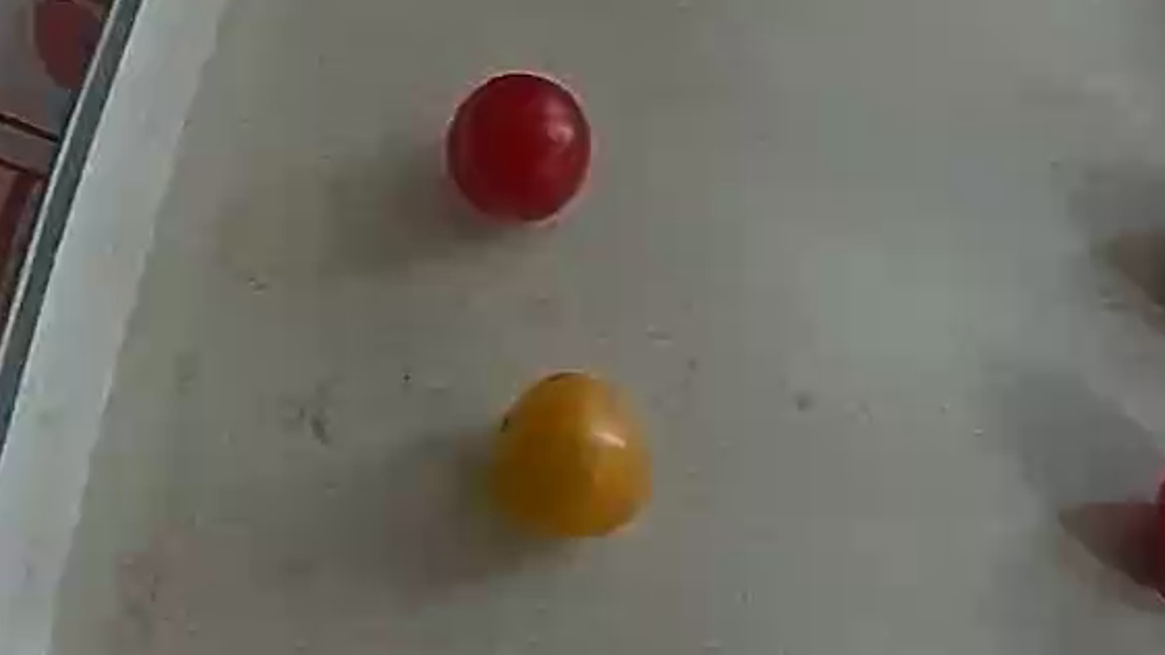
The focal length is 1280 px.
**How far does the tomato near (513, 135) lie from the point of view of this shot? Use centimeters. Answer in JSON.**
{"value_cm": 16.6}

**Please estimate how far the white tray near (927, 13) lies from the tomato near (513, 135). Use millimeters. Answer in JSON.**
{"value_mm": 80}

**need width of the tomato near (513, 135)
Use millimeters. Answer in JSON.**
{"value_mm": 19}

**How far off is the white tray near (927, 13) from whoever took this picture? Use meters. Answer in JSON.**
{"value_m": 0.196}

